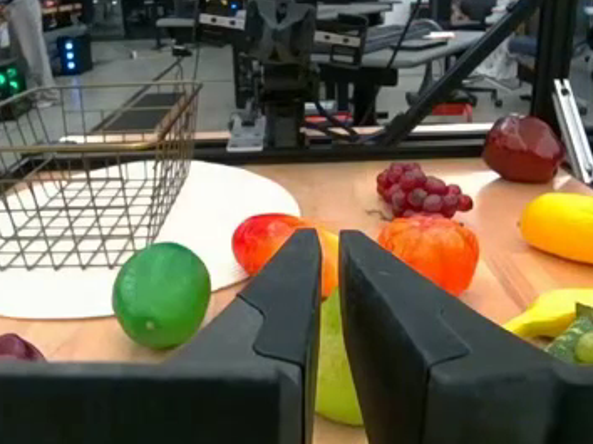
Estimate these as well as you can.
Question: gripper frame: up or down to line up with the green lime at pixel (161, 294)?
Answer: You'd move down.

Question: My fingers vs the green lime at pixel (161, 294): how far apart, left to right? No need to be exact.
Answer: Best guess: 9 cm to the left.

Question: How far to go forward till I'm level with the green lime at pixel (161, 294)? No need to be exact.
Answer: 21 cm from the fingertips.

